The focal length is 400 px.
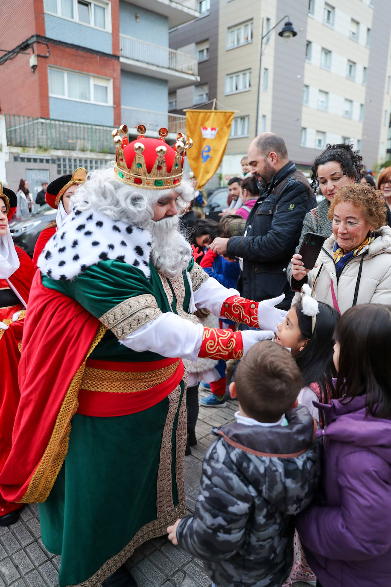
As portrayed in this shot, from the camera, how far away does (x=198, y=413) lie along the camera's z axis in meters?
3.51

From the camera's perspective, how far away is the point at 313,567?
1.47 m

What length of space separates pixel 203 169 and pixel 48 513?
6.48m

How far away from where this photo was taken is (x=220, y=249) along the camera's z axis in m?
3.36

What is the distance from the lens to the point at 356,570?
1335 millimetres

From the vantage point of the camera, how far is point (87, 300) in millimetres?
1580

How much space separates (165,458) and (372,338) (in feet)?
4.19

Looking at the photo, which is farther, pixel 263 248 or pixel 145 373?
pixel 263 248

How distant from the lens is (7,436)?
260 cm

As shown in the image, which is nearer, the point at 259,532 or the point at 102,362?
the point at 259,532

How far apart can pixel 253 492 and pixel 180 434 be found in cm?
94

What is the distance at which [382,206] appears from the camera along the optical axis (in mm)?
2256

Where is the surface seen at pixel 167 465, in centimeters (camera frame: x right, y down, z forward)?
(-14, 89, 209)

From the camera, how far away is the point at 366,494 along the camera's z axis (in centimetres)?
116

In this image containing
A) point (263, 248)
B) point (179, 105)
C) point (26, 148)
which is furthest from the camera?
point (179, 105)

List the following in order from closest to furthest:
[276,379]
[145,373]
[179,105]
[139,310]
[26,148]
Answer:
1. [276,379]
2. [139,310]
3. [145,373]
4. [26,148]
5. [179,105]

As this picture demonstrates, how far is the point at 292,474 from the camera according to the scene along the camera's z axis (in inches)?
49.9

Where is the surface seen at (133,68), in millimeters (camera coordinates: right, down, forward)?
(-2721, -9847, 17625)

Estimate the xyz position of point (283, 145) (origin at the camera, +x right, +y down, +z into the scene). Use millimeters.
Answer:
(730, -1225, 3332)

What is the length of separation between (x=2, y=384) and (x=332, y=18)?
27837 millimetres

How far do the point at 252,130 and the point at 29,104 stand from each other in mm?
10710

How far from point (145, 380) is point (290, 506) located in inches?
32.7

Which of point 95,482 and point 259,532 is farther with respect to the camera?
point 95,482
